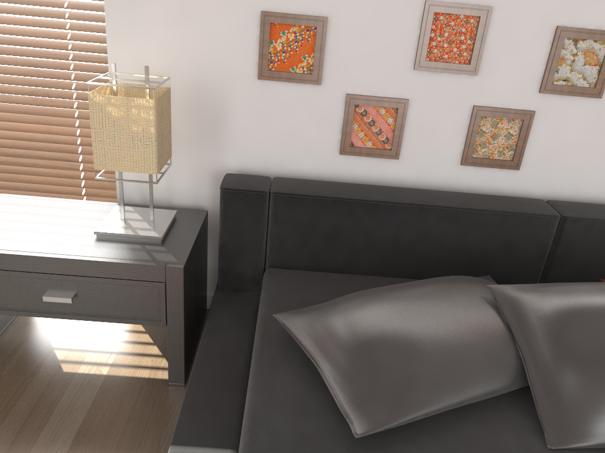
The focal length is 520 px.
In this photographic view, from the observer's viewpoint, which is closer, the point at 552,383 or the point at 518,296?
the point at 552,383

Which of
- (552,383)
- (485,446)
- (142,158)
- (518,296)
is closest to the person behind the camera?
(485,446)

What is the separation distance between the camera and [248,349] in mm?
1509

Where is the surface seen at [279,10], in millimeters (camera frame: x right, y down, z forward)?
(-68, -648, 1567)

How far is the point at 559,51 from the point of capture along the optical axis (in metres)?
1.60

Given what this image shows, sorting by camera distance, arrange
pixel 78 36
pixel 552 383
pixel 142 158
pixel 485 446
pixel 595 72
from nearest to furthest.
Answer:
pixel 485 446, pixel 552 383, pixel 142 158, pixel 595 72, pixel 78 36

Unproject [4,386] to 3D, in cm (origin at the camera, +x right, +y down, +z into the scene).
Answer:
(-88, 47, 155)

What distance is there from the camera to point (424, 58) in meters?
1.61

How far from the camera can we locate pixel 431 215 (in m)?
1.64

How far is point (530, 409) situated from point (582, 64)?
1072 millimetres

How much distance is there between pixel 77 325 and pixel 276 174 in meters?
0.88

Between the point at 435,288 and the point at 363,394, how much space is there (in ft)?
1.26

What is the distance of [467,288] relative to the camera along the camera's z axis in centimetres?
139

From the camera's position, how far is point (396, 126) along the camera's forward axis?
170cm

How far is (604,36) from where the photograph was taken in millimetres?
1585

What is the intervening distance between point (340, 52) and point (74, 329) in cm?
129

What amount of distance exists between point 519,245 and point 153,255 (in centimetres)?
114

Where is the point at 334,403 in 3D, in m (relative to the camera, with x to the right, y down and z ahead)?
(0.07, 0.40, 1.17)

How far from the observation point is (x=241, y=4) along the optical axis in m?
1.56

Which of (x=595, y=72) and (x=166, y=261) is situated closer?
(x=166, y=261)

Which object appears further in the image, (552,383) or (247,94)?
(247,94)

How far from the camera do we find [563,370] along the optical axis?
1174mm

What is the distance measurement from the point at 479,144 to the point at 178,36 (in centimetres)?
102
